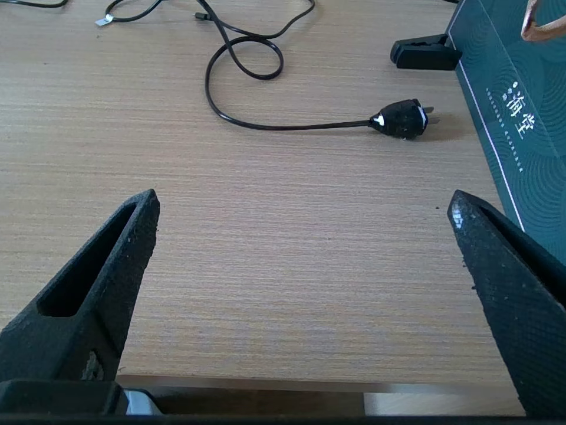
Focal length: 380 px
> In this image, is the plug at (400, 121) narrower than 2 cm?
no
